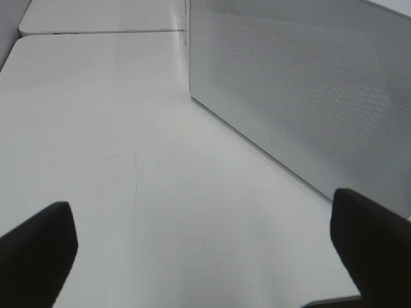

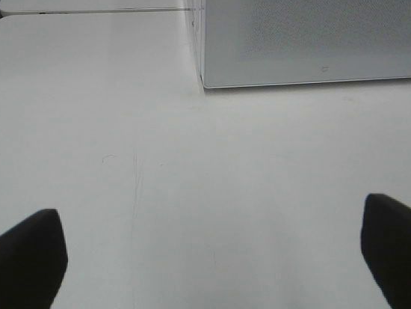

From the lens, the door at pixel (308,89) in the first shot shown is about 13.9 inches away.
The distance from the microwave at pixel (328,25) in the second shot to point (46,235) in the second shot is 17.5 inches.
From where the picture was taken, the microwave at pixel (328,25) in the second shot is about 18.1 inches away.
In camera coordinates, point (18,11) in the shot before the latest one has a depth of 27.4 inches.
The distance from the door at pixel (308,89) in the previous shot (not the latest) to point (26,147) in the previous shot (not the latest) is 15.9 inches.
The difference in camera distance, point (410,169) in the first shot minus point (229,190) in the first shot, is -5.0 inches.
